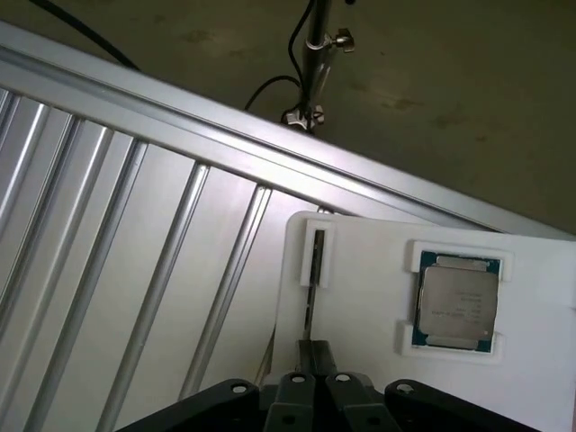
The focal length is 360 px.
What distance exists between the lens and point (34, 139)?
0.210 metres

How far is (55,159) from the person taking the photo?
8.30 inches

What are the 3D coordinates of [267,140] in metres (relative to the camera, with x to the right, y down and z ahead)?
(-0.012, -0.048, 0.215)

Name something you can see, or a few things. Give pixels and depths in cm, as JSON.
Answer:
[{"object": "ribbed aluminium desk", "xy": [136, 271], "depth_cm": 21.2}, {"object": "metal post", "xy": [315, 54], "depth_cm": 40.7}, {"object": "grey floor", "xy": [450, 90], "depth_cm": 110.7}, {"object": "white tray", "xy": [360, 298], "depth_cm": 20.5}, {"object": "ram", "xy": [310, 315], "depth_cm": 20.2}, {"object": "processor", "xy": [458, 300], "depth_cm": 19.5}]

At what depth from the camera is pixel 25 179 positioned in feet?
0.689

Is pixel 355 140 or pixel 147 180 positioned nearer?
pixel 147 180

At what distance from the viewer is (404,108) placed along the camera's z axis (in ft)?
3.595

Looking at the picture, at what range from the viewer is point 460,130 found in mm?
1101

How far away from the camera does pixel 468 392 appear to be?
206mm

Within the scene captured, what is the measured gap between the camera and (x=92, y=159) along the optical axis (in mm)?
212

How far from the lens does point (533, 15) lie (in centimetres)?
113.8

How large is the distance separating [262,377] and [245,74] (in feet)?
3.373

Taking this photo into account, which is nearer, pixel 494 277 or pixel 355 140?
pixel 494 277

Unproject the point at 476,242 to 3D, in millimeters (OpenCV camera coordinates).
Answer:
(110, 13, 204)

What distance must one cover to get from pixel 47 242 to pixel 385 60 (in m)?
1.123

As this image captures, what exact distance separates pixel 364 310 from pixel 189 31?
44.67 inches

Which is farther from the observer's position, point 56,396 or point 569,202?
point 569,202

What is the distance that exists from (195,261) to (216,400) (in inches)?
5.02
